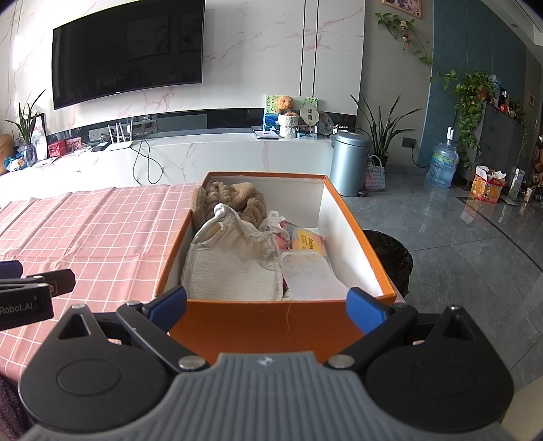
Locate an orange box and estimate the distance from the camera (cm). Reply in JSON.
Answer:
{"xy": [272, 322], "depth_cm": 19.8}

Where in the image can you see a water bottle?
[443,166]

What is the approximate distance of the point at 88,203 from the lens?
22.32 inches

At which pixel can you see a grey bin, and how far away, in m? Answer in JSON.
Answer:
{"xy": [350, 166], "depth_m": 1.513}

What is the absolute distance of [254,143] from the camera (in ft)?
5.137

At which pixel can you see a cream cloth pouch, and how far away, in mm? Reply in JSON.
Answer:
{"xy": [231, 258], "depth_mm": 300}

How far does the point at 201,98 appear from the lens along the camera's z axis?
156.5 cm

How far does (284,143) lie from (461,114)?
6.078 ft

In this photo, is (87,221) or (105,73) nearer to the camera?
(87,221)

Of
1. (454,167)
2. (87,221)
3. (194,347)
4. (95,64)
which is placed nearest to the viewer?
(194,347)

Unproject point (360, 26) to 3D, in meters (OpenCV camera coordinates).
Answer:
(0.699, -1.536, 1.381)

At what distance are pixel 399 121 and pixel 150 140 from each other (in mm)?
2000

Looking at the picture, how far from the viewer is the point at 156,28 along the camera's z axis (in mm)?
1142

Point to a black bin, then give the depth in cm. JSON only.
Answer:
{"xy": [394, 258], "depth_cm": 76.6}

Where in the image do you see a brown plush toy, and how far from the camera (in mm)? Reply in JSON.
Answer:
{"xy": [234, 197], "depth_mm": 372}

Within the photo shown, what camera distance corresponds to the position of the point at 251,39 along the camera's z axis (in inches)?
54.51

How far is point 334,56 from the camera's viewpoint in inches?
59.53

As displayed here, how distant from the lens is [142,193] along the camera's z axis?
2.026ft

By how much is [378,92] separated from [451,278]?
1.530 metres

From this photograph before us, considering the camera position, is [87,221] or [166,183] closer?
[87,221]

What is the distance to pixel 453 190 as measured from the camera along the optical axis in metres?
1.927

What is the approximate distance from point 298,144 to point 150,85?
42.58 inches

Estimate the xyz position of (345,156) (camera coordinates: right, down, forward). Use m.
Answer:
(0.481, -0.451, 1.490)
